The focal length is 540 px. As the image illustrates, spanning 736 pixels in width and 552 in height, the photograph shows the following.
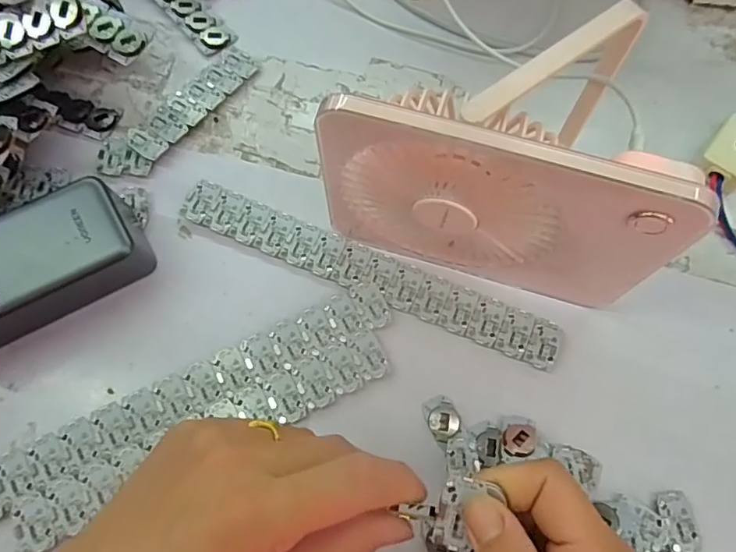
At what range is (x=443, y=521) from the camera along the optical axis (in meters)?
0.216

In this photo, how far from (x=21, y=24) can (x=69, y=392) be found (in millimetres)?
219

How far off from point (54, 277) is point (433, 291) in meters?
0.214

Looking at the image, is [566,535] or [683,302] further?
[683,302]

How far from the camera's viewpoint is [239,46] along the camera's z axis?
0.407 meters

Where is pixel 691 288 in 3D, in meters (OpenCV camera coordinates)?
(0.205, 0.008, 0.339)

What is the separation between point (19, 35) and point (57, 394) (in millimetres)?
214

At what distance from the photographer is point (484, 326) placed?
327mm

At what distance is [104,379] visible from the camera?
32.5cm

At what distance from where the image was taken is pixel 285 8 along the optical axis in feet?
1.380

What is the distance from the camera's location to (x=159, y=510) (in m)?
0.193

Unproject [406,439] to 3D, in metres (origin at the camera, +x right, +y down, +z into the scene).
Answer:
(0.022, 0.093, 0.306)

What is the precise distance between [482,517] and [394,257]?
17.4 cm

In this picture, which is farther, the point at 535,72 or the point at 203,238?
the point at 203,238

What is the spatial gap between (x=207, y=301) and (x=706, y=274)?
0.319m

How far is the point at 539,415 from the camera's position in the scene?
0.310m

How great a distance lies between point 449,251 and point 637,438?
0.152 m

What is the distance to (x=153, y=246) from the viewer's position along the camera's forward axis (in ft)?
1.146

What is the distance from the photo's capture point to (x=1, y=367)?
0.326 meters

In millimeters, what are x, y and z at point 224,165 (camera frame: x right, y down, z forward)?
(-98, -75, 371)

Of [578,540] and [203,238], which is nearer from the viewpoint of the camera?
[578,540]

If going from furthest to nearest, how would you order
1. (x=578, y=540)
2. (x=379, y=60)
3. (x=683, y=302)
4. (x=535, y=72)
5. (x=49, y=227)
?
(x=379, y=60), (x=683, y=302), (x=49, y=227), (x=535, y=72), (x=578, y=540)

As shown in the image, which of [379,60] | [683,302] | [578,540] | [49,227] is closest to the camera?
[578,540]
